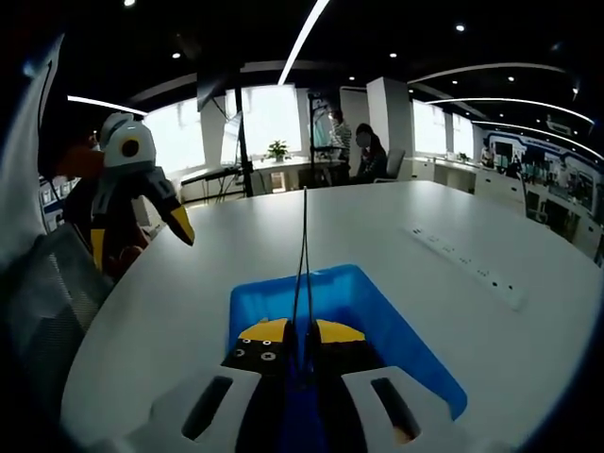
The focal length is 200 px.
Find the depth of the spot at (460,329). Give it in mm. A rough figure will do. Answer in a sentence.
The distance between the camera and the spot at (460,329) comes out to 140 millimetres.
Guess how far the spot at (314,209) is from the lens. Give it in mm. A rough figure will do. Answer in a sentence.
Relative to the camera, the spot at (314,209) sits at a depth of 533 millimetres.
Quick check: how far is the spot at (370,247) from the spot at (418,132) (mm)? A rough figure will do. Answer in a sentence.
The direct distance between the spot at (370,247) and the spot at (418,132) works out to 5040 millimetres.
